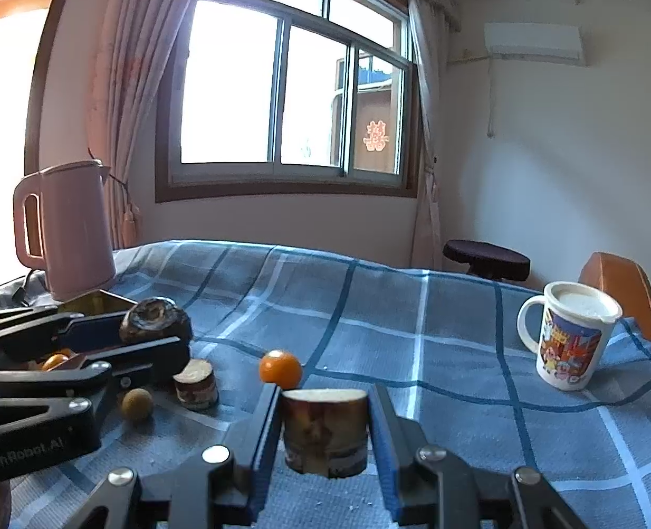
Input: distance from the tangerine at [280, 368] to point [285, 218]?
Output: 1427 millimeters
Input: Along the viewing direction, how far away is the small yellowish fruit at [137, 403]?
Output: 195 millimeters
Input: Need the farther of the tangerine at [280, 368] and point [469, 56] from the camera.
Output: Point [469, 56]
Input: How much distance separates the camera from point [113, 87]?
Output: 822 millimeters
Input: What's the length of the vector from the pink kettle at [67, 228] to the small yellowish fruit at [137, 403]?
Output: 381 millimeters
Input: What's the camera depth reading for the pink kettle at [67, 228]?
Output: 398 millimeters
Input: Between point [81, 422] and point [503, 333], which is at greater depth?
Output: Point [503, 333]
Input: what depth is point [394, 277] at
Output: 431 millimeters
